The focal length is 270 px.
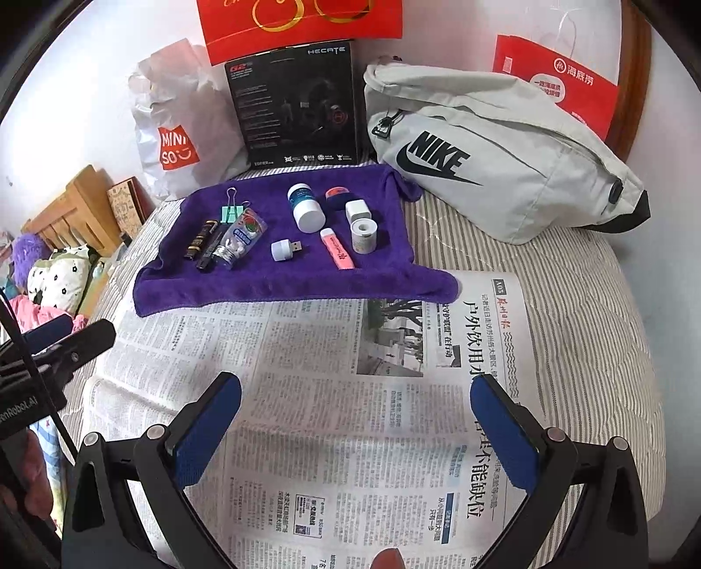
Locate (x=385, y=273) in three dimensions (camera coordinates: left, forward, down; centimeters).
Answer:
(-2.7, 25.2, -2.3)

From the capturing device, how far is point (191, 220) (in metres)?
0.360

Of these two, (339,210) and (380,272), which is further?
(339,210)

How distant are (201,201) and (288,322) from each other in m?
0.289

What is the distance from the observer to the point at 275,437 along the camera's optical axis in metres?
0.199

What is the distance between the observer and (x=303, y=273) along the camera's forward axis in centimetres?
25.9

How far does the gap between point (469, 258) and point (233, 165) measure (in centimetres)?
45.1

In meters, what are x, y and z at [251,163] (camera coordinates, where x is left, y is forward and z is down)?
(0.205, 0.453, -0.266)

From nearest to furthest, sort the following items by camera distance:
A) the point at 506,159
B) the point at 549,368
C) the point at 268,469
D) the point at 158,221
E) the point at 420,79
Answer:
the point at 268,469 → the point at 549,368 → the point at 506,159 → the point at 420,79 → the point at 158,221

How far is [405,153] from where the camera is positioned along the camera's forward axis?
0.352m

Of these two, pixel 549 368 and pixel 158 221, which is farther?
pixel 158 221

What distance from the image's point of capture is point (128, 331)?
272mm

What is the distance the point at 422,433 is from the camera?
0.639 feet

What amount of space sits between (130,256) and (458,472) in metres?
0.581

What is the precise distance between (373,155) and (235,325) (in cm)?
39.4

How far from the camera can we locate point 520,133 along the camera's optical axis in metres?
0.222

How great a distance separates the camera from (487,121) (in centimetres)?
25.0

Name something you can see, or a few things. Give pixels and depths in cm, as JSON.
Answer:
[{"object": "white USB plug", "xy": [284, 251], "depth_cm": 30.0}, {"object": "purple towel", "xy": [280, 284], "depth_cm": 26.6}, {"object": "tape roll", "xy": [364, 236], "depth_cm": 28.9}, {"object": "white cube", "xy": [359, 211], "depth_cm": 31.7}, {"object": "white-capped bottle", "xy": [306, 207], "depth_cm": 31.6}, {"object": "pink highlighter", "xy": [336, 248], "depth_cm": 30.4}]
